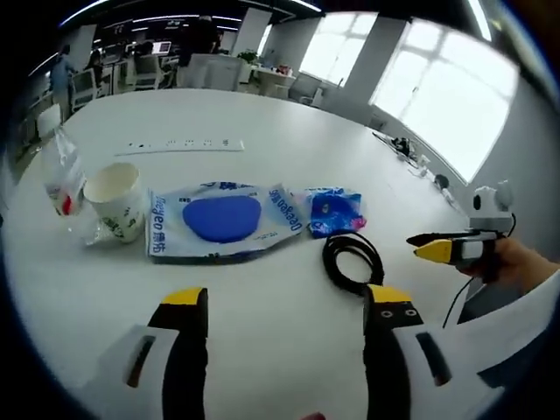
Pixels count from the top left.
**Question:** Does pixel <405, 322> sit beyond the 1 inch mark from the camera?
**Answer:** yes

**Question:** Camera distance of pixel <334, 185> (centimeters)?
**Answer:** 40.9 centimeters

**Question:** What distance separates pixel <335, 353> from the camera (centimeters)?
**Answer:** 16.0 centimeters

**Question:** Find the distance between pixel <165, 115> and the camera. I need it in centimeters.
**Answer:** 41.1 centimeters

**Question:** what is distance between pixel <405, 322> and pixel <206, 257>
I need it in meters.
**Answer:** 0.205 meters

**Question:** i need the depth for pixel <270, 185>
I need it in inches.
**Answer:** 13.1 inches

